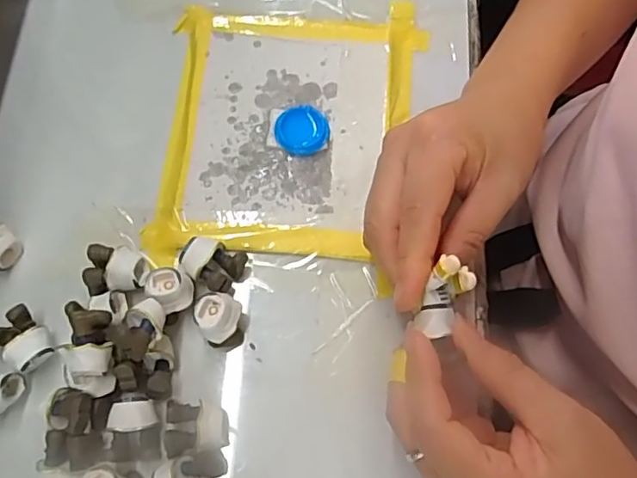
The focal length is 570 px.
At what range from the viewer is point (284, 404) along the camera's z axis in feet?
0.908

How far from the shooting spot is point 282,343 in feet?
0.937

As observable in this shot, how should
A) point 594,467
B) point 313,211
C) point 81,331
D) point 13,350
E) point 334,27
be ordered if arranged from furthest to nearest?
point 334,27 → point 313,211 → point 13,350 → point 81,331 → point 594,467

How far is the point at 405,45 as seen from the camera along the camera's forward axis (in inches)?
13.58

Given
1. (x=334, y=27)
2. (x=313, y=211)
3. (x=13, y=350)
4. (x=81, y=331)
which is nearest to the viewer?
(x=81, y=331)

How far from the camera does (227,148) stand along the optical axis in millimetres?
319

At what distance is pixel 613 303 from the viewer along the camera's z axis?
0.274 meters

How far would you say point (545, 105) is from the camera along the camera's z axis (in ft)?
0.941

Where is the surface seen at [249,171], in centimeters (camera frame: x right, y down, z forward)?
(-3.8, -3.7, 31.5)

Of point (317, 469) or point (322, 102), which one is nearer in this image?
point (317, 469)

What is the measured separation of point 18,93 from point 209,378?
0.199 metres

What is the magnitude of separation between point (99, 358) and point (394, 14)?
0.260 metres

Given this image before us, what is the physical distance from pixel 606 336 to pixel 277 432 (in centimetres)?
16.9

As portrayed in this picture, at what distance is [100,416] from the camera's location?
26.0 cm

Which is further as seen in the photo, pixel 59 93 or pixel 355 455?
pixel 59 93

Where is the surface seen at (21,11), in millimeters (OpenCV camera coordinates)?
(-182, -140, 352)

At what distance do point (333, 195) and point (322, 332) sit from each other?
74 mm

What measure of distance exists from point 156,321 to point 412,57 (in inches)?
8.39

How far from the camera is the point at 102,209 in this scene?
1.016 ft

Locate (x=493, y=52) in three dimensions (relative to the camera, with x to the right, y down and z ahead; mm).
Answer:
(97, -103, 317)

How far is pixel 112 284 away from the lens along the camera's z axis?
10.94 inches

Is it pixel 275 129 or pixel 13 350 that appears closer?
pixel 13 350

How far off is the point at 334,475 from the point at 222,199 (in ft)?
0.493
